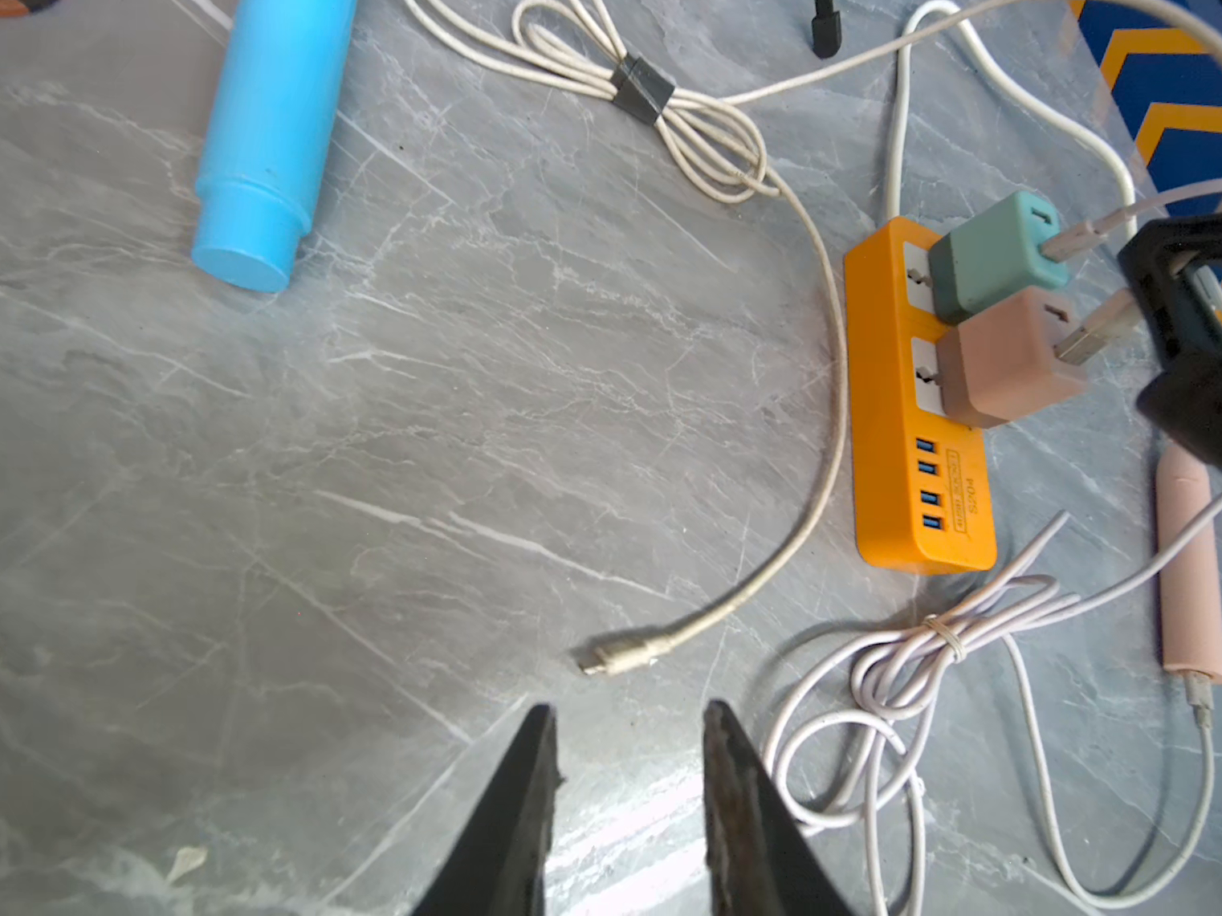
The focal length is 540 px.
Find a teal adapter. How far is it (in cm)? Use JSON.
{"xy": [997, 257], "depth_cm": 23.4}
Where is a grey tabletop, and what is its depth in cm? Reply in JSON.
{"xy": [212, 496], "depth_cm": 15.9}
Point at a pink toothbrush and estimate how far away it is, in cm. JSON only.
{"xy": [1193, 571], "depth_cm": 30.8}
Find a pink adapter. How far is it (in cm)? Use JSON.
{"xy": [1015, 360], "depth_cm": 21.8}
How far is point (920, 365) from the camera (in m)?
0.247
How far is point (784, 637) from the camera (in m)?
0.219
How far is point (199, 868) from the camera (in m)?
0.138
